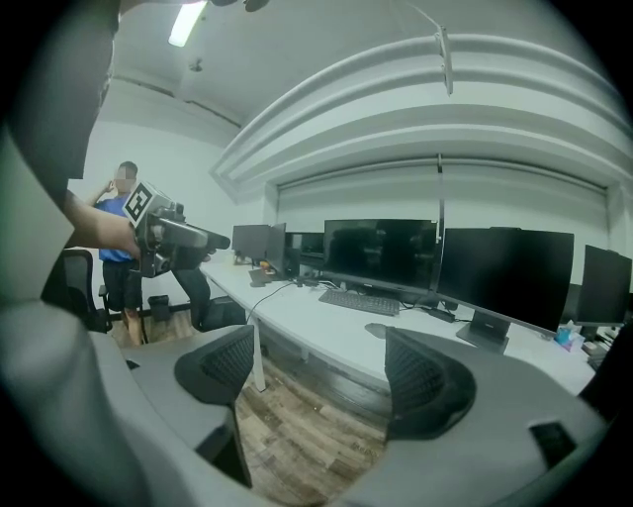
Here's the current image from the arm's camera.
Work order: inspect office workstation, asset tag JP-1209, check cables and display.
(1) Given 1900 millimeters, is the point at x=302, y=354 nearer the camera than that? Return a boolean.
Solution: True
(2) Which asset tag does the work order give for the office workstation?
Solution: The work order gives the asset tag JP-1209.
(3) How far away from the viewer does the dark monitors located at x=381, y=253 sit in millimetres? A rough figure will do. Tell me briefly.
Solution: Close to 742 millimeters.
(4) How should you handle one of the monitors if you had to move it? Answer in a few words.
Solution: Hold its frame or stand, not the screen.
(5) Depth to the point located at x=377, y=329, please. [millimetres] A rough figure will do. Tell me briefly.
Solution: Roughly 512 millimeters from the viewpoint.
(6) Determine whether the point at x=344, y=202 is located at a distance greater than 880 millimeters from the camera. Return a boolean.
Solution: True
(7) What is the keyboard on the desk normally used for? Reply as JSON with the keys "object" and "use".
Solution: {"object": "keyboard", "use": "typing text and commands into a computer"}
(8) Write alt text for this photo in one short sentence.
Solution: A fisheye view of an office with a long white desk of computer equipment and a person in a blue shirt standing at the left.
